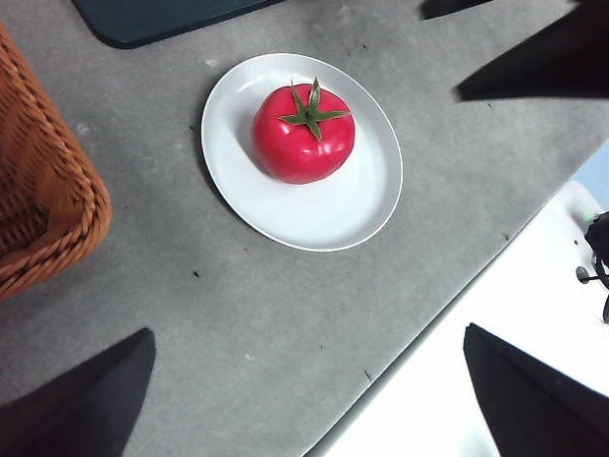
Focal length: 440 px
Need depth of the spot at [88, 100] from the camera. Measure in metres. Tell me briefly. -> Approximately 0.345 m.
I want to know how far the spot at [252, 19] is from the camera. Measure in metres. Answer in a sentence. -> The camera is 0.430 m from the spot at [252, 19].
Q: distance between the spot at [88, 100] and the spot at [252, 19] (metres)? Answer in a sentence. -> I get 0.176 m.
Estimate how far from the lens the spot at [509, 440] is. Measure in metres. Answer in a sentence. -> It's 0.098 m away.
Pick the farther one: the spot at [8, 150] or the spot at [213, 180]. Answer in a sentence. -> It's the spot at [213, 180].
